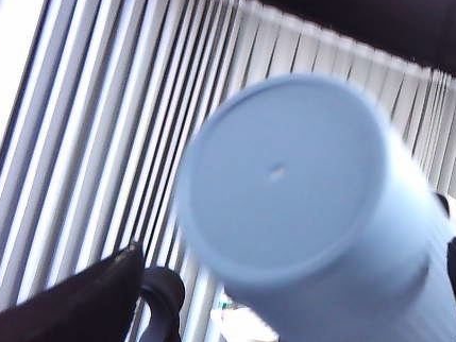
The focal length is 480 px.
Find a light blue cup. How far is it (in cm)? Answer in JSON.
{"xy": [310, 231], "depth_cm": 11.3}
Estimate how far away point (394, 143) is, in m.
0.12
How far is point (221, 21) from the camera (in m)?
3.24
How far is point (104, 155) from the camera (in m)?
3.04
